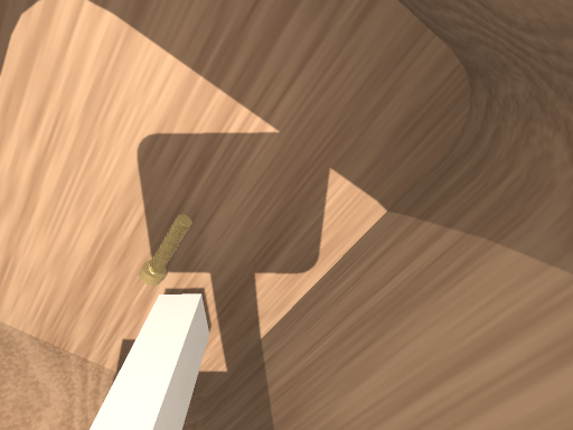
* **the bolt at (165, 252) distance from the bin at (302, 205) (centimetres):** 4.5
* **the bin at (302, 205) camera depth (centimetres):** 10.4
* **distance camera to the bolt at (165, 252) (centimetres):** 10.8
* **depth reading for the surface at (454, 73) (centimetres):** 8.5
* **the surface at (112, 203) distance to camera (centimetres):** 10.7
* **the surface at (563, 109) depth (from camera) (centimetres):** 5.4
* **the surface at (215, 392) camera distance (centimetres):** 14.3
